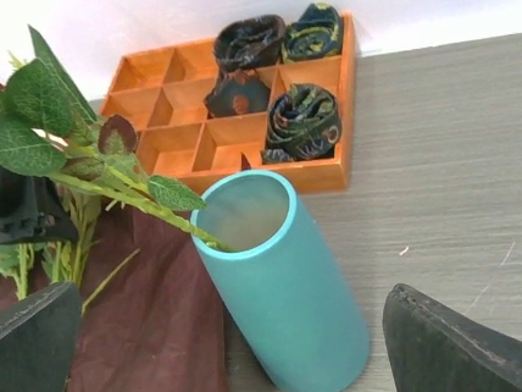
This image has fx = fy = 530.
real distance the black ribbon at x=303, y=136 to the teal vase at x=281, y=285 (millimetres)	263
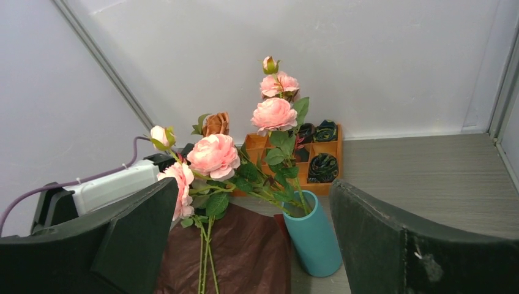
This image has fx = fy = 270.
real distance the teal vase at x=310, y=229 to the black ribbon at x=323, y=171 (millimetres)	266
